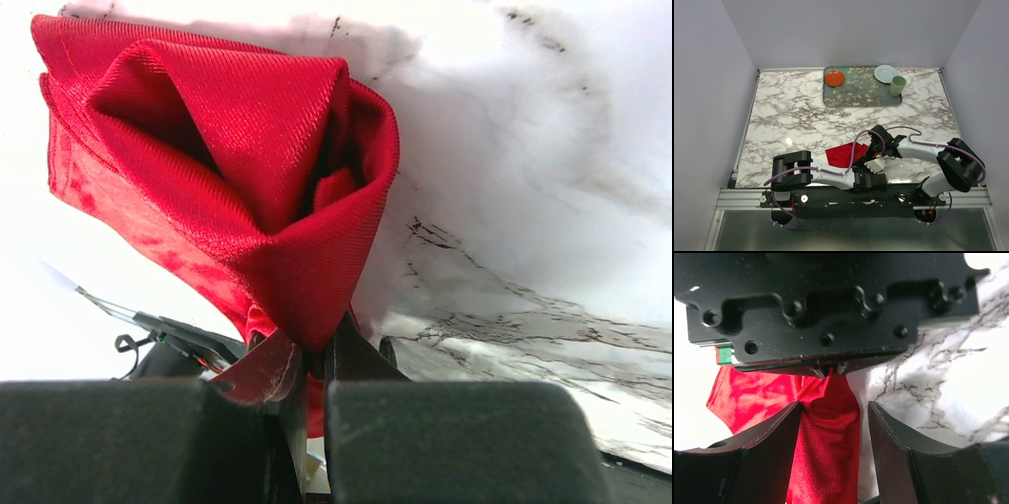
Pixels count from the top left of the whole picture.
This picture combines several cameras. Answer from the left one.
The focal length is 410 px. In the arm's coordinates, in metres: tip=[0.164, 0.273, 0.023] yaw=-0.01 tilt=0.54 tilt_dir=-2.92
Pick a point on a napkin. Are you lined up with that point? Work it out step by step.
Napkin: pixel (242, 156)
Going straight down, the gripper lands at: (339, 282)
Offset right in the image ~ -0.007 m
Offset up in the image ~ 0.080 m
Image right, in the arm's axes = (cos(yaw), sin(yaw)) = (cos(-0.01), sin(-0.01)) = (1.000, -0.010)
Image up, in the arm's axes = (-sin(yaw), cos(yaw)) = (0.010, 1.000)
Move = offset right * image right + offset up * image up = -0.007 * (1.000, -0.010) + 0.080 * (0.010, 1.000) = (-0.006, 0.080) m
Goal = tip + move = (0.164, 0.273) + (-0.006, 0.080) = (0.158, 0.353) m
Distance to move = sqrt((-0.006)**2 + 0.080**2) = 0.080 m
Lined up (within 0.02 m)? 0.080 >= 0.02, so no
